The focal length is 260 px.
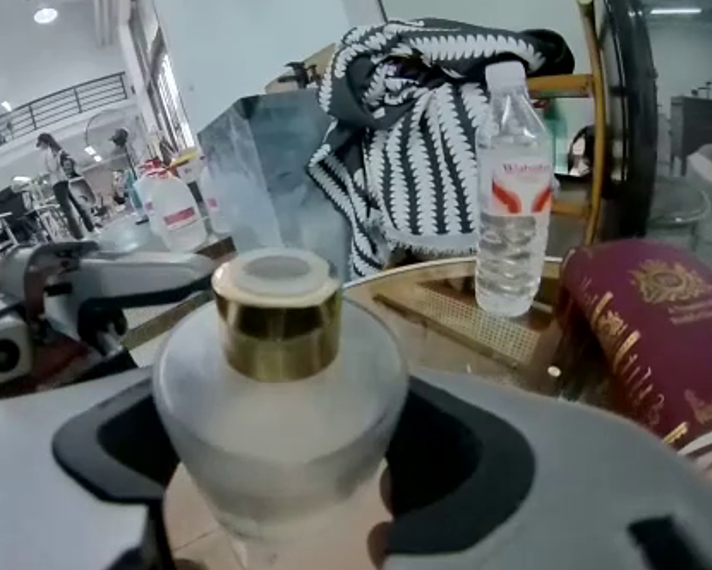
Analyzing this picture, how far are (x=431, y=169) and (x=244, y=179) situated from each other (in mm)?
580

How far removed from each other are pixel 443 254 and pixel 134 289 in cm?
64.2

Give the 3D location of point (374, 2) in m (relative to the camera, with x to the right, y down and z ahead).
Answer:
(0.178, -1.194, 0.765)

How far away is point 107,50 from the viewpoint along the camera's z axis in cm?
281.1

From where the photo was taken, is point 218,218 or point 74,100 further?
point 74,100

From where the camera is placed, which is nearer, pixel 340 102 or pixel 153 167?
pixel 340 102

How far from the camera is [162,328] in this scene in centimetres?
100.1

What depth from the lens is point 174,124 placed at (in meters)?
3.323

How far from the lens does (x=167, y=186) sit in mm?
1206

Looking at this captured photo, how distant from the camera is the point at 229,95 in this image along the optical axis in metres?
1.458

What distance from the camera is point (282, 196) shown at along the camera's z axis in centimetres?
73.9

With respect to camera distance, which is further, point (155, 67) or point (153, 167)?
point (155, 67)

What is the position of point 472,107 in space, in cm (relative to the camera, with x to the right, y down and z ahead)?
(24.7, -32.8, 43.9)

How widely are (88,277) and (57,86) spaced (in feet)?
27.330

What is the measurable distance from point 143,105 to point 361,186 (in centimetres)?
662.8

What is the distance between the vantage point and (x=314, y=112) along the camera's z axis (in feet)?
2.366

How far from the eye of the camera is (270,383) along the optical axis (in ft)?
0.223

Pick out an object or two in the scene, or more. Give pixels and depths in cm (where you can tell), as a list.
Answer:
- striped cloth (417, 133): 56.2 cm
- container (277, 388)
